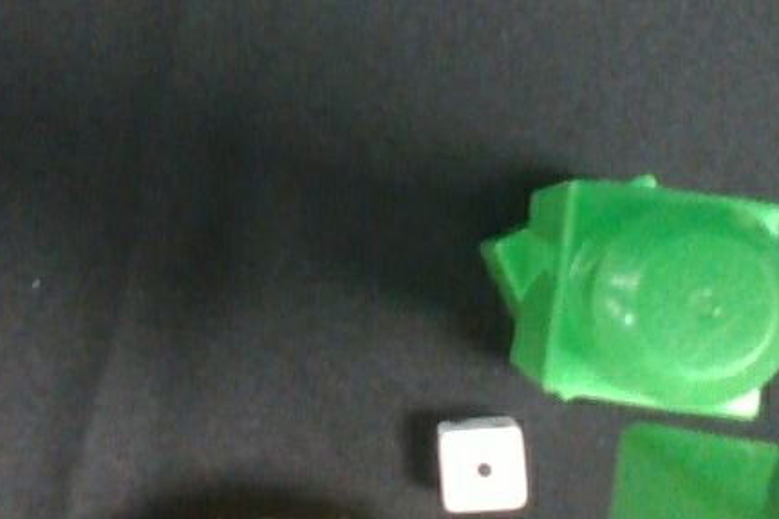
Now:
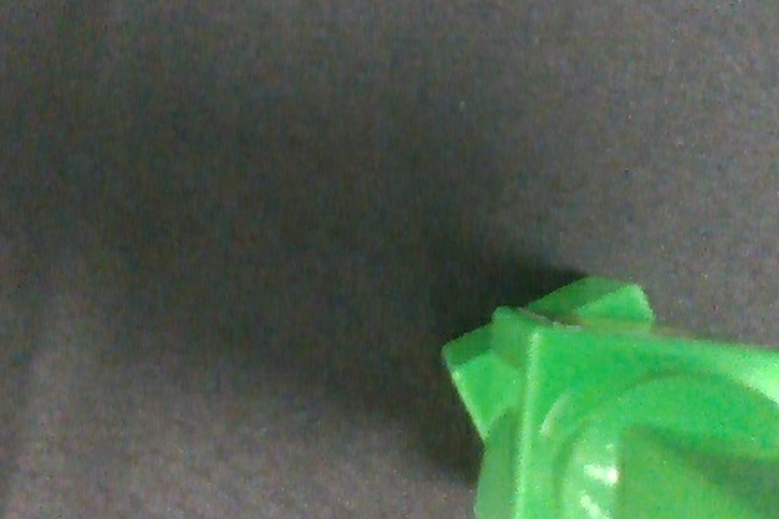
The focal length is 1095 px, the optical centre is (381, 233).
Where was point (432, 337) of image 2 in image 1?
[470, 234]
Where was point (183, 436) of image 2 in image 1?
[257, 313]
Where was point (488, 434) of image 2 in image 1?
[525, 294]
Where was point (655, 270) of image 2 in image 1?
[663, 176]
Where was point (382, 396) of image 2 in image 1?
[428, 284]
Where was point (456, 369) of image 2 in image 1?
[497, 243]
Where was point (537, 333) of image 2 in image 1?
[579, 185]
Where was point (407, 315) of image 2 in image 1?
[451, 215]
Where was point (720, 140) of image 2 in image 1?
[723, 71]
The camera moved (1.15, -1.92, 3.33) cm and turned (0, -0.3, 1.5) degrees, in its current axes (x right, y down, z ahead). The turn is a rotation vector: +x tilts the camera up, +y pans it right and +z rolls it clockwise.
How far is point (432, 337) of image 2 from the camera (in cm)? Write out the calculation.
Match in image 1: (470, 234)
Lens distortion: small
Without the rotation = (470, 234) rotated by (0, 0.3, -1.5) degrees = (476, 232)
Shift in y = 232 − 337 = -105 px
Pixels from centre = 232 − 233 = -1 px
Depth = (focal length × move down − pixels from centre × move ahead) / shift = (1095 × (-1.92) − (-1) × 3.33) / (-105) = (-2102.4 − (-3.33)) / (-105) = -2099.07 / (-105) = 20.0 cm
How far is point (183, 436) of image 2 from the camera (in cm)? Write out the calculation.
Match in image 1: (257, 313)
Lens distortion: small
Without the rotation = (257, 313) rotated by (0, 0.3, -1.5) degrees = (265, 316)
Shift in y = 316 − 436 = -120 px
Pixels from centre = 316 − 233 = 83 px
Depth = (focal length × move down − pixels from centre × move ahead) / shift = (1095 × (-1.92) − 83 × 3.33) / (-120) = (-2102.4 − 276.39) / (-120) = -2378.79 / (-120) = 19.8 cm
